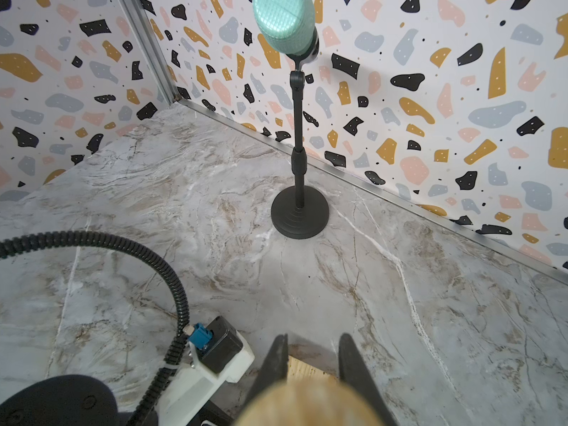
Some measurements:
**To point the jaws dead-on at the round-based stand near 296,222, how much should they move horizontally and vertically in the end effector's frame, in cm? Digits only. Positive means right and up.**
(-3.6, -12.9)

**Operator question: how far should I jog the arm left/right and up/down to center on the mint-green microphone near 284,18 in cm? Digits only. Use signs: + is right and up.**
(-2.2, 12.5)

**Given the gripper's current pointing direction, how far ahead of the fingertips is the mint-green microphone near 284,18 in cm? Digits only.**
14.1

